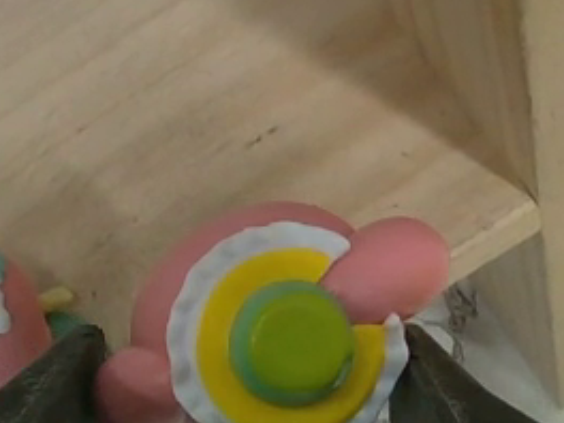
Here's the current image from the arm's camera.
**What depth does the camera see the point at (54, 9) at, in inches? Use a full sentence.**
Relative to the camera, the point at (54, 9) sits at a depth of 9.4 in.

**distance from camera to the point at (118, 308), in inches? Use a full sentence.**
The camera's distance to the point at (118, 308) comes out to 7.5 in.

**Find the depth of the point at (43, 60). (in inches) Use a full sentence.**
In this image, the depth of the point at (43, 60) is roughly 9.1 in.

